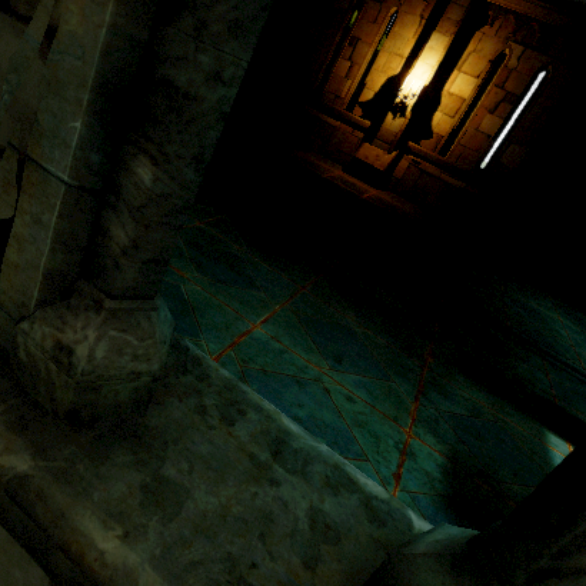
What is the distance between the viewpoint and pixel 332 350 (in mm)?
3859

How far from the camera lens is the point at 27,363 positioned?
100 cm

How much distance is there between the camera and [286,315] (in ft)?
13.1

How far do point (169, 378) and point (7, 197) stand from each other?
2.08 ft

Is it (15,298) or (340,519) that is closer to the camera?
(15,298)

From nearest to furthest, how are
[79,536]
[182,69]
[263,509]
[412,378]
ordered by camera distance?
1. [182,69]
2. [79,536]
3. [263,509]
4. [412,378]

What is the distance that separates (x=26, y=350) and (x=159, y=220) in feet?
1.43

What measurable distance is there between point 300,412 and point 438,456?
1.03 m

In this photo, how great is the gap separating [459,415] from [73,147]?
378 centimetres

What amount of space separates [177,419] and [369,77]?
1216cm

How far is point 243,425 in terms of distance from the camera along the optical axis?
50.4 inches

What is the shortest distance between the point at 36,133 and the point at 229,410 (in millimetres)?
856

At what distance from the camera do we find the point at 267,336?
3579 mm

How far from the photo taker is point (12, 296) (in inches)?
39.8

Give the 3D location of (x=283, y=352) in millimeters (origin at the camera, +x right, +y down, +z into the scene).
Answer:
(-83, 435, 3507)

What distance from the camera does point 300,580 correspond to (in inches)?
39.6

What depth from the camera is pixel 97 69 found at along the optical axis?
29.9 inches

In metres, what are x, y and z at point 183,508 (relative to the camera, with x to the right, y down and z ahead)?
(-0.24, 0.45, 1.00)

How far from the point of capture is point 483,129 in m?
11.1

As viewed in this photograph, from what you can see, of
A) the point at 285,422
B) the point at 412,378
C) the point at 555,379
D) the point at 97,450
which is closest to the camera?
the point at 97,450

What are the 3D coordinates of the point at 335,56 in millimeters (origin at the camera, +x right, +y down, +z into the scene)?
(1146, -6504, 12187)

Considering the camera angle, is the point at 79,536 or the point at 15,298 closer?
the point at 79,536

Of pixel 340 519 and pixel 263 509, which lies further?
pixel 340 519
